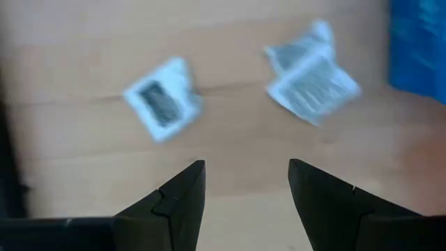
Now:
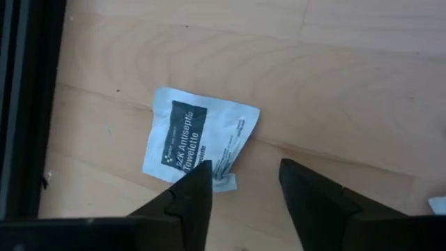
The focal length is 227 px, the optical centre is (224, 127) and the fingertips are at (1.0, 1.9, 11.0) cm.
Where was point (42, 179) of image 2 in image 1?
[22, 186]
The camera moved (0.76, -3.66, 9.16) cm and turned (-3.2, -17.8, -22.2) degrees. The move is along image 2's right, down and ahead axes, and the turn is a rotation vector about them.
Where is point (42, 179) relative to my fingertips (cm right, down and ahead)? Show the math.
Same point in image 1: (22, 186)
Lens distortion: small
Corrected for the turn = (22, 186) rotated by (3.2, 17.8, 22.2) degrees = (120, 110)
Shift in x = 120 - 42 = 78 px
Pixels from centre = 120 - 224 = -104 px
Depth = (focal length * move right - pixels from centre * move ahead) / shift = (227 * 0.76 - (-104) * 9.16) / 78 = (172.52 - (-952.64)) / 78 = 1125.16 / 78 = 14.4 cm
Right of the camera ≈ -11.7 cm
Down from the camera ≈ 3.4 cm
From the fingertips = (right, down, depth) - fingertips = (-11.7, 3.4, 14.4) - (1.0, 1.9, 11.0) = (-12.7, 1.5, 3.4) cm
Between the fingers? no
